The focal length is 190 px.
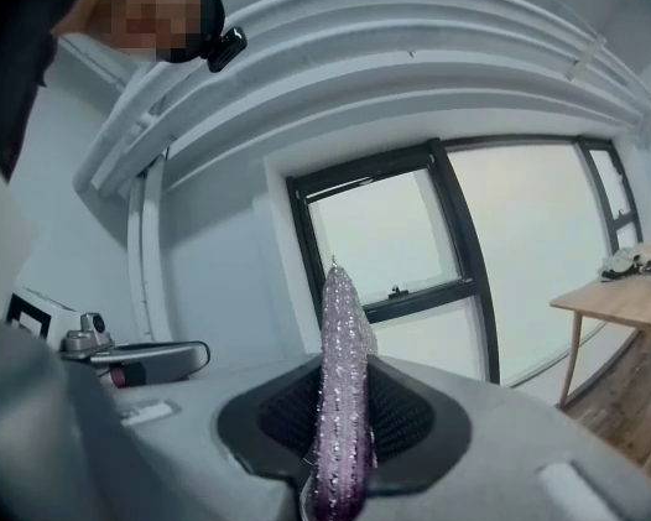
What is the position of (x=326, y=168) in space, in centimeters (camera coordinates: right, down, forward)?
(-0.5, -54.7, 104.9)

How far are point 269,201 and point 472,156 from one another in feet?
4.089

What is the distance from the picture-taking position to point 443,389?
0.057m

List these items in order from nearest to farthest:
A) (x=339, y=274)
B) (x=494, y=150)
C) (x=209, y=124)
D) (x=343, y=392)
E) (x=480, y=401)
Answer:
(x=480, y=401) < (x=343, y=392) < (x=339, y=274) < (x=209, y=124) < (x=494, y=150)

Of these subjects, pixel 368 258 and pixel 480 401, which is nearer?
pixel 480 401

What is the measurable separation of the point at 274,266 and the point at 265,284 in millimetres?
88

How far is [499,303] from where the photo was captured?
32.05 inches

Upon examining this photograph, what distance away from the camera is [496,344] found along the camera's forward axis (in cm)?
73.9

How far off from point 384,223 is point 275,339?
2.736 ft

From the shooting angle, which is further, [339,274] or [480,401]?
[339,274]

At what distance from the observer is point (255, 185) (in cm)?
83.2

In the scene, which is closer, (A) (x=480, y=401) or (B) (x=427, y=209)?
(A) (x=480, y=401)

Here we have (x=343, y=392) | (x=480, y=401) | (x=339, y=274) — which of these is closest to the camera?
(x=480, y=401)

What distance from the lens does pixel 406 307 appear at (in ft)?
3.055

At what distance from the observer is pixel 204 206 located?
2.989 ft

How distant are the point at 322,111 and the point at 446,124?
2.176ft

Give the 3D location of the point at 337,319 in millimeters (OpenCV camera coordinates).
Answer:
(6, 31, 93)

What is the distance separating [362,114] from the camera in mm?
733

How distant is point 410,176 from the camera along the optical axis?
3.247 ft

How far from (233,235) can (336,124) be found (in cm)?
71.2

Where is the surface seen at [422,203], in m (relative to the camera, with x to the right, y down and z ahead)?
(0.566, -0.340, 0.977)

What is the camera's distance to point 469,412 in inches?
1.56

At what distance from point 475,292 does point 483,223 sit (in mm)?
418
